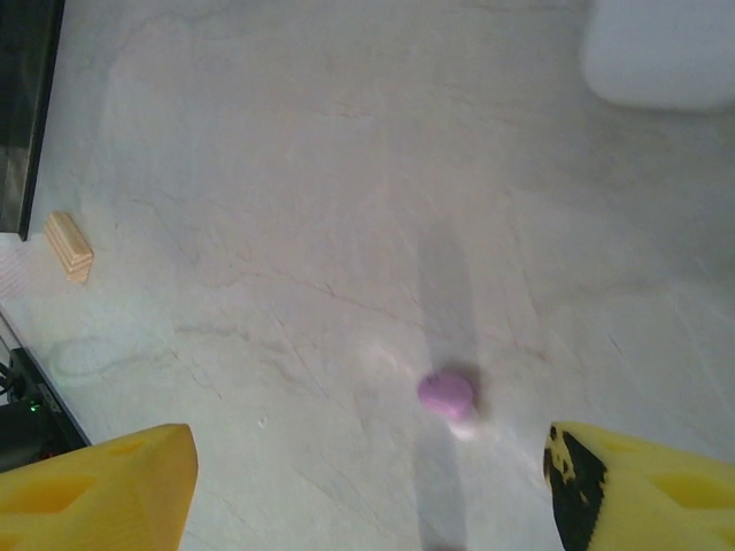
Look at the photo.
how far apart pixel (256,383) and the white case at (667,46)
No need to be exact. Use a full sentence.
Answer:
The Euclidean distance from pixel (256,383) to the white case at (667,46) measures 0.23 m.
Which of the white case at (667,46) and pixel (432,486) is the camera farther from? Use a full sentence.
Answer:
Of the two, the white case at (667,46) and pixel (432,486), the farther is pixel (432,486).
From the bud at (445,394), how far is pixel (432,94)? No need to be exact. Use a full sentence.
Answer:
The distance separating the bud at (445,394) and pixel (432,94) is roughly 0.11 m.
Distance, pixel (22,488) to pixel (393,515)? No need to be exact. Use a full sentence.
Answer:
Pixel (393,515) lies at a distance from pixel (22,488) of about 0.17 m.
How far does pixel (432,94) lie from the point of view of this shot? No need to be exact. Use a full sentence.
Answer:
Relative to the camera, pixel (432,94) sits at a depth of 0.17 m.
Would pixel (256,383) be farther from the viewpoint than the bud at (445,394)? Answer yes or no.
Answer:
Yes.
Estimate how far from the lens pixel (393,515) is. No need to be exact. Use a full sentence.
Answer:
The camera is separated from pixel (393,515) by 0.20 m.
